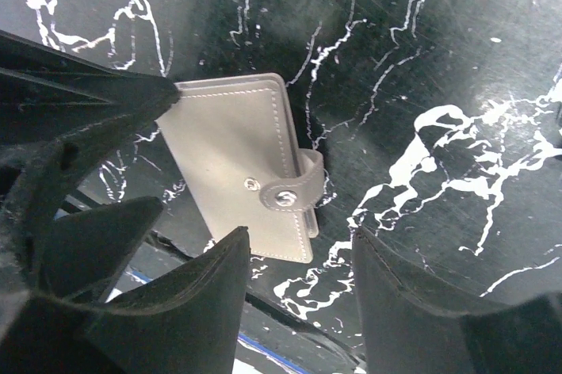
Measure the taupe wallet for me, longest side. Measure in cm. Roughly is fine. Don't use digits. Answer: eleven centimetres
